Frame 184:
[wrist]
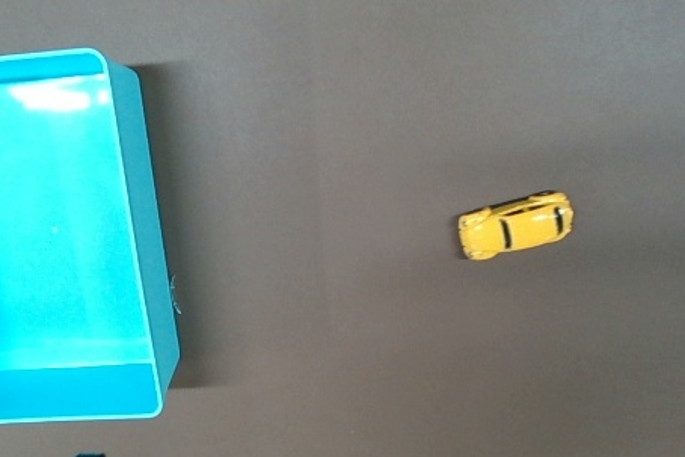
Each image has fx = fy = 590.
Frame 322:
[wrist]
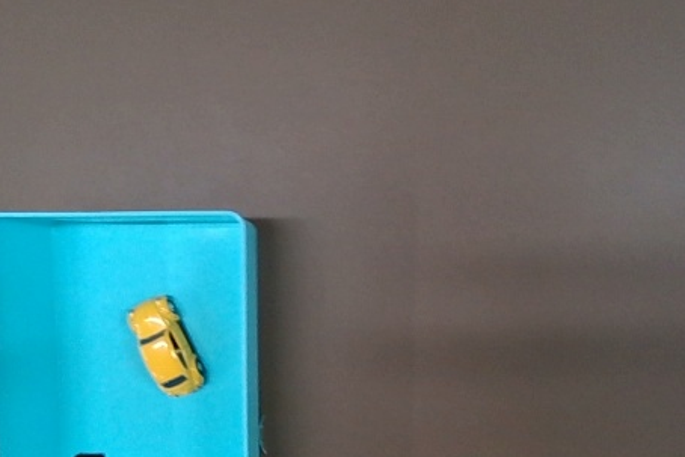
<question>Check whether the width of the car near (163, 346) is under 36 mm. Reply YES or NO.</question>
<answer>NO</answer>
